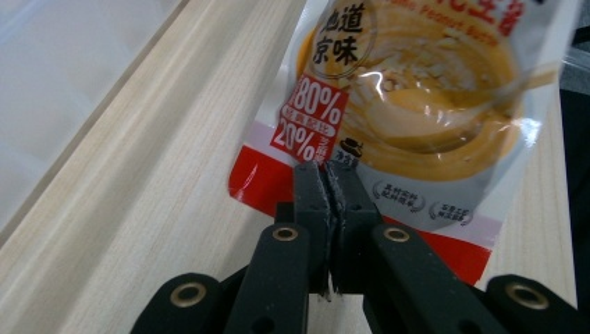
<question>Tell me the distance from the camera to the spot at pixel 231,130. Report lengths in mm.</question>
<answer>125 mm</answer>
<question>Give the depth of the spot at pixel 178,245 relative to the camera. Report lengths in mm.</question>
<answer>104 mm</answer>
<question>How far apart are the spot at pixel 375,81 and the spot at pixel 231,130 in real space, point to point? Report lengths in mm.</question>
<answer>60 mm</answer>
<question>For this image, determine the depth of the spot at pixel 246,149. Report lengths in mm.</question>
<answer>115 mm</answer>
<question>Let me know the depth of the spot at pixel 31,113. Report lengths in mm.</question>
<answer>87 mm</answer>
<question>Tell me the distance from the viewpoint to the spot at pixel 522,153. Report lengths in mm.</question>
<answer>96 mm</answer>
